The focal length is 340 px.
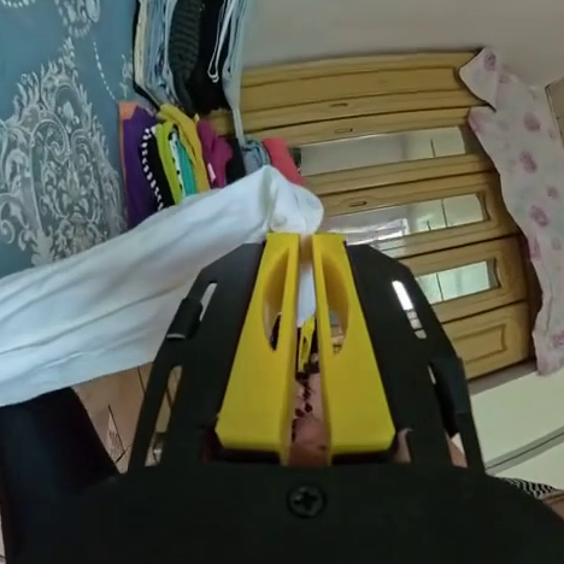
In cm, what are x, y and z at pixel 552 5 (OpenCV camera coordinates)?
(139.5, -139.8, 99.9)

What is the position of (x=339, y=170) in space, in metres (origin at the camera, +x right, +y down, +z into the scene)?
(0.289, -0.564, 1.640)

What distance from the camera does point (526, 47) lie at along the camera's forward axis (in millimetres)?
1450

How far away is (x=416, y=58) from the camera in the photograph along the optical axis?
1520mm

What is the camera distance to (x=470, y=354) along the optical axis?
1.728m

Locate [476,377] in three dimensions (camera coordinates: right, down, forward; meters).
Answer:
(1.161, 0.605, 1.807)

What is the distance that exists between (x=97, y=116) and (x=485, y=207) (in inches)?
71.76

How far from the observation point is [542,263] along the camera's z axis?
152.1cm

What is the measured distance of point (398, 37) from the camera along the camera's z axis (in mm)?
1438

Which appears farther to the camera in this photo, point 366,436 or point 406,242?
point 406,242

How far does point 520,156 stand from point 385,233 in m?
0.910

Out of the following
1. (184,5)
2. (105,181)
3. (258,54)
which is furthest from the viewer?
(258,54)

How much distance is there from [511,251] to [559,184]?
1.790 feet

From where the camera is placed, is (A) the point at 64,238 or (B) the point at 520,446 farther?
(B) the point at 520,446

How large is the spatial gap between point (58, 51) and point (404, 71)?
1698 mm

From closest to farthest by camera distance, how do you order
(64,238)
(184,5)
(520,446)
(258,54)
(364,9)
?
(64,238)
(184,5)
(364,9)
(258,54)
(520,446)

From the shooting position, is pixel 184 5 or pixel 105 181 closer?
pixel 105 181

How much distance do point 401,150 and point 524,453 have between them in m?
2.310

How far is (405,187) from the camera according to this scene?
162.8cm

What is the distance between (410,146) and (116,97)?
1451 mm

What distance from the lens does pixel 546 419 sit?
187.5 centimetres

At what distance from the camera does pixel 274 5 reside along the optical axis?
44.19 inches

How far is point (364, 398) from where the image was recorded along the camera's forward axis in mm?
71
